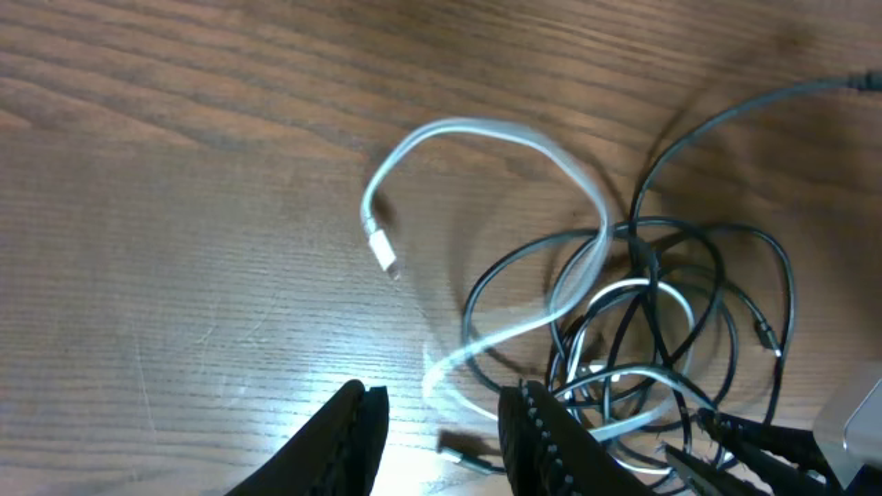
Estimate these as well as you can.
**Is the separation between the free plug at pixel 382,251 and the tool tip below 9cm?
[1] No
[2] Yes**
[1]

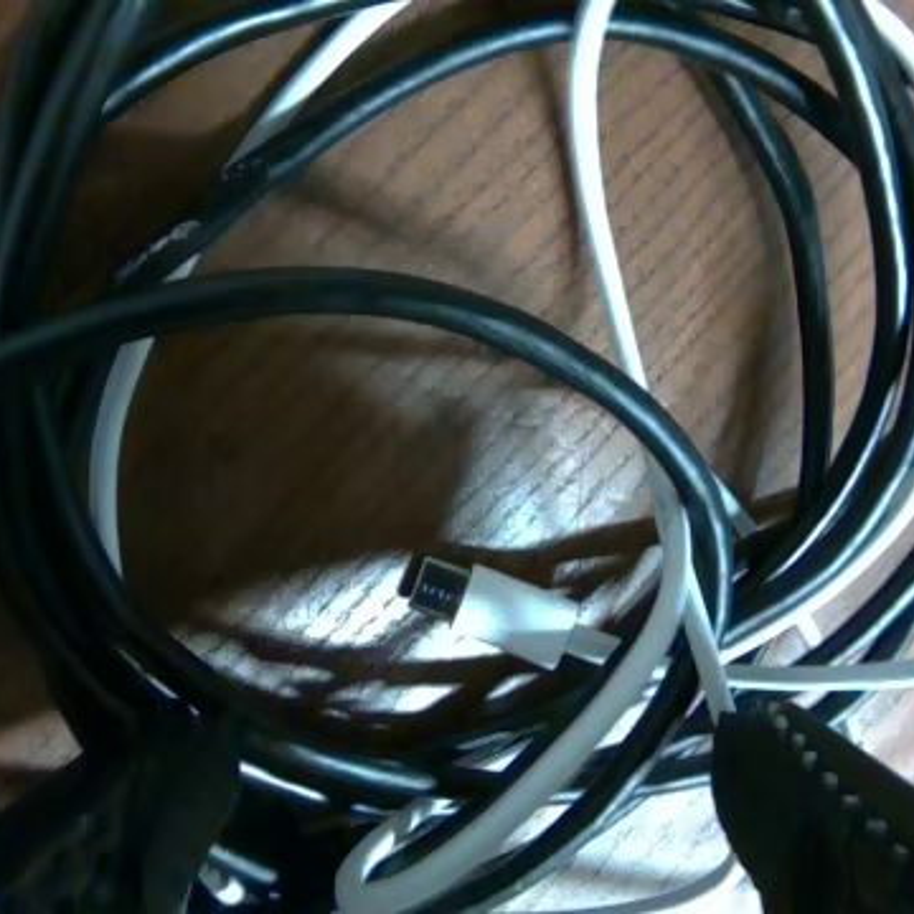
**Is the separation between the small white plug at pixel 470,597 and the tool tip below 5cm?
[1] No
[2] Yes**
[2]

